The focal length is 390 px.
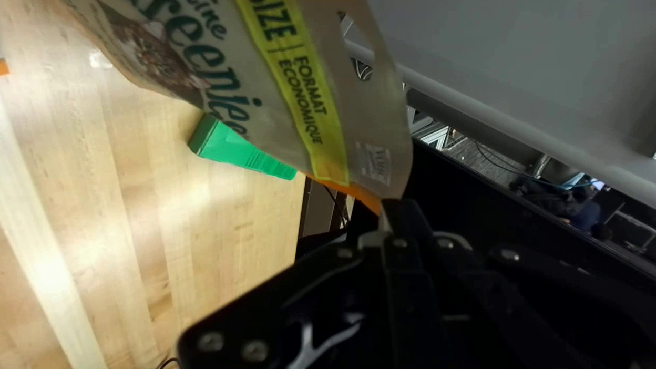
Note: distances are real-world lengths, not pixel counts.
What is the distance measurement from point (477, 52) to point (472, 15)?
0.127m

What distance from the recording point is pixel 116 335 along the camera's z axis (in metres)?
0.411

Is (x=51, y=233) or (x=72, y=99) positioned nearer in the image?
(x=72, y=99)

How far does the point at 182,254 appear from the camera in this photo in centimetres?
41.3

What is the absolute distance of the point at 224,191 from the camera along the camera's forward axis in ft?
1.331

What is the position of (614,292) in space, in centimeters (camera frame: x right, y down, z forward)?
(7.7, 2.9, 10.3)

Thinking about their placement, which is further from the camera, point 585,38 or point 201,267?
point 585,38

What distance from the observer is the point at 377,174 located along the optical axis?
163 millimetres

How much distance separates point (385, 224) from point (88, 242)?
29.0cm

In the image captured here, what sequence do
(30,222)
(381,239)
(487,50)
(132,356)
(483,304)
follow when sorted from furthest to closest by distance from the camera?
(487,50) > (132,356) > (30,222) > (381,239) > (483,304)

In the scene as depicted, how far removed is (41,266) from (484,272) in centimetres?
34.4

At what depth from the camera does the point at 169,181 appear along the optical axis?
35.2 cm

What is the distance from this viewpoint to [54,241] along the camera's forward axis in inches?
12.10

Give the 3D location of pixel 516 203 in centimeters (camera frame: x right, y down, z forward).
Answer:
(32.6, 3.3, 66.5)

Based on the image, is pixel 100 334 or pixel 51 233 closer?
pixel 51 233

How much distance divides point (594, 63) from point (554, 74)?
0.086m

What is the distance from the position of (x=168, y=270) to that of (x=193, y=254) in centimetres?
2.9

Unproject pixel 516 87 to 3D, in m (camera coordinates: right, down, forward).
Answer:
(0.502, -0.259, 1.023)

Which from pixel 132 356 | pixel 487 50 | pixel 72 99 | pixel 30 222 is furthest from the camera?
pixel 487 50

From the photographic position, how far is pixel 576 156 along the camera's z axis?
2.971ft

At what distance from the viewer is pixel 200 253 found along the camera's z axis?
17.04 inches

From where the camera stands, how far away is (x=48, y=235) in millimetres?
301

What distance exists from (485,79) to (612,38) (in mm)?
292
